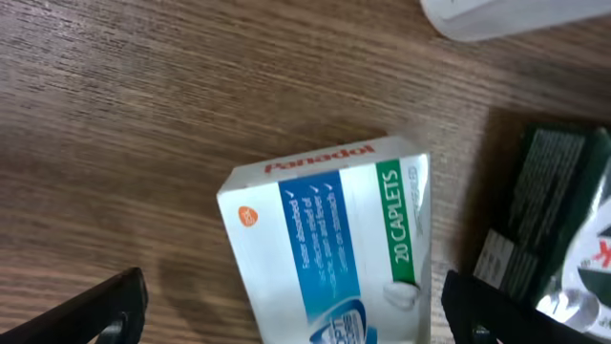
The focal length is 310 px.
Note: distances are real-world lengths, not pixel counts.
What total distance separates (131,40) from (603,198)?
5.13 inches

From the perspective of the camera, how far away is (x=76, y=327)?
0.065 m

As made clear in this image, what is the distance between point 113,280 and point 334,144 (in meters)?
0.072

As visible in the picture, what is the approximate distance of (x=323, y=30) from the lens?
0.288 feet

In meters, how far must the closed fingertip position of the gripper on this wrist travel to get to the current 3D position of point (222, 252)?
0.029

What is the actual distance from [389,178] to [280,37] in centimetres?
5.0

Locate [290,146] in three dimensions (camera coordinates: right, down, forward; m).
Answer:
(-0.004, -0.007, 0.096)

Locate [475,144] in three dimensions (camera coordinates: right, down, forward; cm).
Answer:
(5.6, -0.8, 10.0)

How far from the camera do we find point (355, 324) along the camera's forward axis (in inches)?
3.10

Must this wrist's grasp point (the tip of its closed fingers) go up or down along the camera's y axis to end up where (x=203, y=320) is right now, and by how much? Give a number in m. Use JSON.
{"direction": "down", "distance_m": 0.019}

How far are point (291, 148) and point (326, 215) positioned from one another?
31mm

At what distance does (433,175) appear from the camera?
0.102 meters

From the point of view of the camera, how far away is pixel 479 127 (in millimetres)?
99

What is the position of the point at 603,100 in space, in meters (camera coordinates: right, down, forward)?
(0.097, -0.023, 0.099)

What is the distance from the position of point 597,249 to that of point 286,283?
8.2 centimetres

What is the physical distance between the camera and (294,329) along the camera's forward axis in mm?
79

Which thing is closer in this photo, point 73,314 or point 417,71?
point 73,314

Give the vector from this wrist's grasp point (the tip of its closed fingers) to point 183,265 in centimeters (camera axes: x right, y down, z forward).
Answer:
(-4.0, -0.3, 0.9)

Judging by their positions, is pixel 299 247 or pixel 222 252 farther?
pixel 222 252

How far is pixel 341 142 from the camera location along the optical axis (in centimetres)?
9.7

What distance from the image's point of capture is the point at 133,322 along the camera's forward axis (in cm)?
8.7

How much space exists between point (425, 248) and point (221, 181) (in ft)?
0.202

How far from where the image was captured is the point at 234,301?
0.357 feet

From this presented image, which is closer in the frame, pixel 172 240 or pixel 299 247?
pixel 299 247

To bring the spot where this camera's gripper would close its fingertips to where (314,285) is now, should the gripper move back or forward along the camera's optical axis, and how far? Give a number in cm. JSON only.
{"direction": "back", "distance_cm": 1.9}
